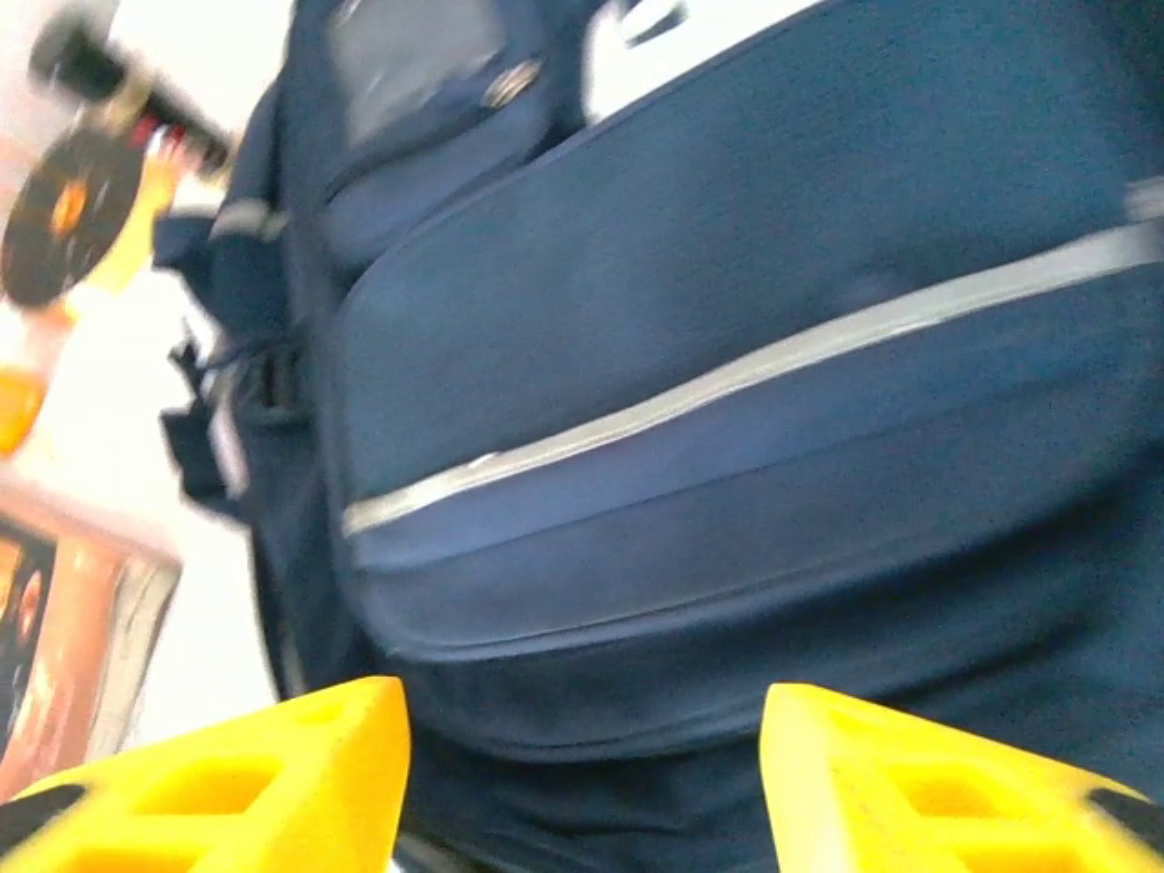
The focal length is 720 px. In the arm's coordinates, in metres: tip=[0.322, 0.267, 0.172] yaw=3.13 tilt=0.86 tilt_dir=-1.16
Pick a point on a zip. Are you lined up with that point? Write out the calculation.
Zip: at (1097, 255)
Spot straight below the gripper: (749, 708)
Gap right in the image ≈ 0.087 m
Gap up in the image ≈ 0.096 m
Image right, in the arm's axes = (cos(yaw), sin(yaw)) = (cos(3.13), sin(3.13)) = (-1.000, 0.012)
Image up, in the arm's axes = (-sin(yaw), cos(yaw)) = (-0.012, -1.000)
Move = gap right × image right + gap up × image up = 0.087 × (-1.000, 0.012) + 0.096 × (-0.012, -1.000) = (-0.088, -0.095) m
Target = tip + move = (0.322, 0.267) + (-0.088, -0.095) = (0.234, 0.172) m
Distance to move = √((-0.088)² + (-0.095)²) = 0.129 m
Lined up (within 0.02 m)? 0.129 ≥ 0.02, so no
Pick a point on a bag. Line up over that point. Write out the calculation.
Bag: at (730, 390)
Spot straight below the gripper: (749, 708)
Gap right in the image ≈ 0.002 m
Gap up in the image ≈ 0.080 m
Image right, in the arm's axes = (cos(yaw), sin(yaw)) = (cos(3.13), sin(3.13)) = (-1.000, 0.012)
Image up, in the arm's axes = (-sin(yaw), cos(yaw)) = (-0.012, -1.000)
Move = gap right × image right + gap up × image up = 0.002 × (-1.000, 0.012) + 0.080 × (-0.012, -1.000) = (-0.003, -0.080) m
Target = tip + move = (0.322, 0.267) + (-0.003, -0.080) = (0.319, 0.187) m
Distance to move = √((-0.003)² + (-0.080)²) = 0.080 m
Lined up before the move (within 0.02 m)? 0.080 ≥ 0.02, so no
